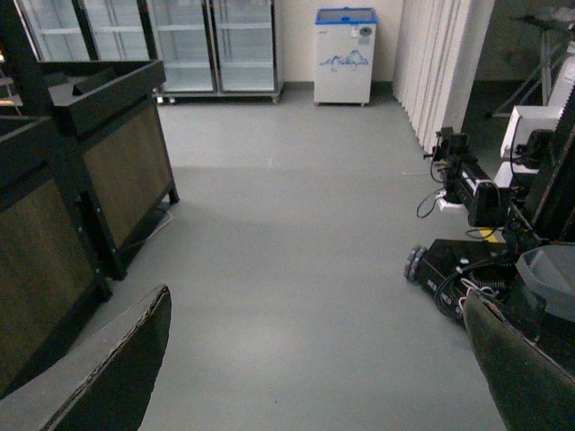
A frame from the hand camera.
Report the depth value at pixel (15,288). Give it in millimetres. Just the number.
923
Along the viewing direction, how far away is pixel (7,262), in millimetres? Just the number.
904
Compute the depth of pixel (64,386) in camera coordinates. Give it in millimetres. Just the number.
64
If I'm looking through this camera, how far away is pixel (123,366), in millimetres? Just the number.
76
closest to cam between pixel (88,213) and pixel (132,349)?
pixel (132,349)
Quick sanity check: pixel (490,303) more than 200 millimeters out from the camera? Reply YES or NO.
NO
In the actual world, pixel (123,366) is how far from pixel (132,349), in millimetres? Just the number.
4
